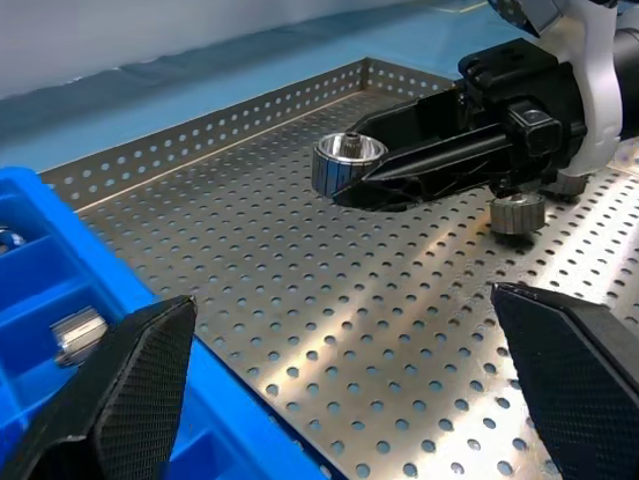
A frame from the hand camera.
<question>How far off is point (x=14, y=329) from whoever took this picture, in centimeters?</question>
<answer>21.1 centimeters</answer>
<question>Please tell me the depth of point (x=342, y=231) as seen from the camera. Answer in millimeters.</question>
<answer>355 millimeters</answer>
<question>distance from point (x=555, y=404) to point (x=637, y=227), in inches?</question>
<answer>13.9 inches</answer>
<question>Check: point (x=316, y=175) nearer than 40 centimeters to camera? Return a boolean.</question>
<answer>true</answer>
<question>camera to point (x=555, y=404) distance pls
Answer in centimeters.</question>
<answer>8.2 centimeters</answer>
